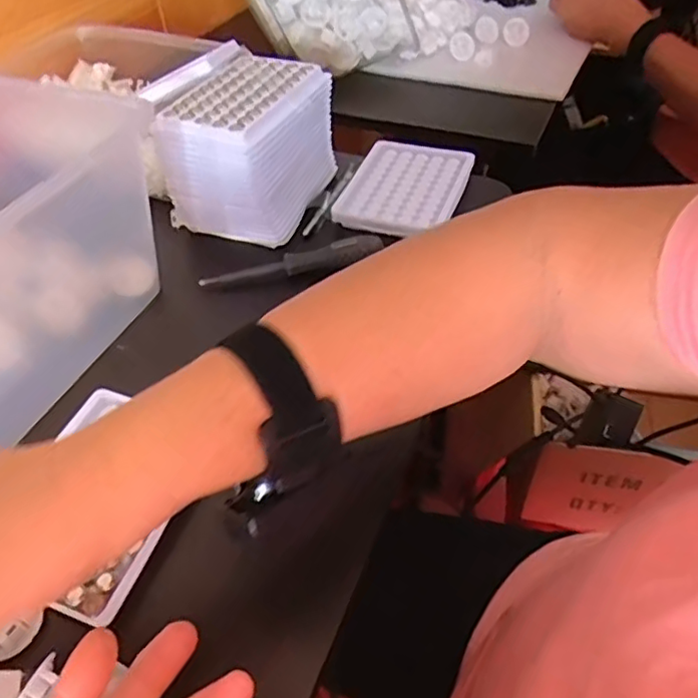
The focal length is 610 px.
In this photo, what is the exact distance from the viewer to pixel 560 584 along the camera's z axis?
31.8cm

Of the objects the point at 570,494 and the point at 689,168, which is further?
the point at 689,168

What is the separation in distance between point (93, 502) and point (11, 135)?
375mm

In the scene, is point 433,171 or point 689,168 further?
point 689,168

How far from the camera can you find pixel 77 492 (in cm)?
21.2

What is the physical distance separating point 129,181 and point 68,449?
0.866 feet

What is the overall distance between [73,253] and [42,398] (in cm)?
12.5

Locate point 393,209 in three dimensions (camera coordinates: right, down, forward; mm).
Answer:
(39, -122, 532)

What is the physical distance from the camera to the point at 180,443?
227mm

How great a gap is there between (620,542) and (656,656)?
61 mm

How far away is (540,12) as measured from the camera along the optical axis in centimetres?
73.9

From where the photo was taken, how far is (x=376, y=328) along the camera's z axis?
266 mm

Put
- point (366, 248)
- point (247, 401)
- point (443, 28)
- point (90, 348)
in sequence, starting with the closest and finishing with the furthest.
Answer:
point (247, 401) → point (90, 348) → point (366, 248) → point (443, 28)

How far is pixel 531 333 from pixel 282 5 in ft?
1.68

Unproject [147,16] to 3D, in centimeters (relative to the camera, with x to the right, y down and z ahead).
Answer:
(-24.8, -41.1, 75.3)

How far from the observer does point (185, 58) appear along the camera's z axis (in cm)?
62.2

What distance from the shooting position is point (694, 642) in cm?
21.1

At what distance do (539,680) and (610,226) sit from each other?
0.21 m

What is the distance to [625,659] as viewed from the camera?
23.0 cm

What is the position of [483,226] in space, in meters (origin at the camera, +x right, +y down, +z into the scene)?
(0.065, -0.059, 0.295)

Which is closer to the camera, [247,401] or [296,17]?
[247,401]

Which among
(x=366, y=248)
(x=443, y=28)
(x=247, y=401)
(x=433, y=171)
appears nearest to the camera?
(x=247, y=401)

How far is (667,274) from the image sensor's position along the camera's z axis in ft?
0.78
